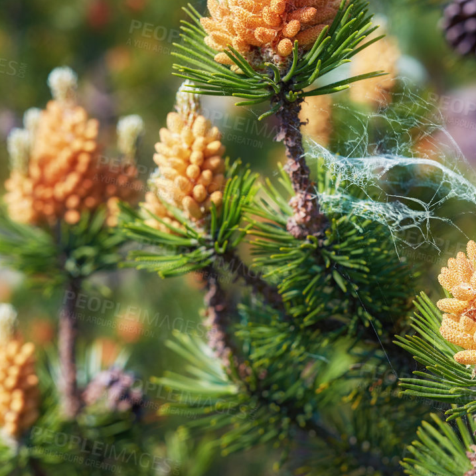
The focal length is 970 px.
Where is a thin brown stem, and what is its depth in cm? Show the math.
Position in the image: (299, 176)
Edge pixels: (284, 95), (310, 236)
Size in the image = √((310 − 284)² + (236 − 95)²) = 143 px
Actual size ≈ 3.3 cm
Depth = focal length × actual size / size in the image = 970 × 3.3 / 143 = 22.4 cm
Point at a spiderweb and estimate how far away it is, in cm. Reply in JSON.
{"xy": [400, 173], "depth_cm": 29.7}
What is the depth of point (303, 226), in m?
0.229
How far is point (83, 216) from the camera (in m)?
0.284
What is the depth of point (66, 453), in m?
0.289
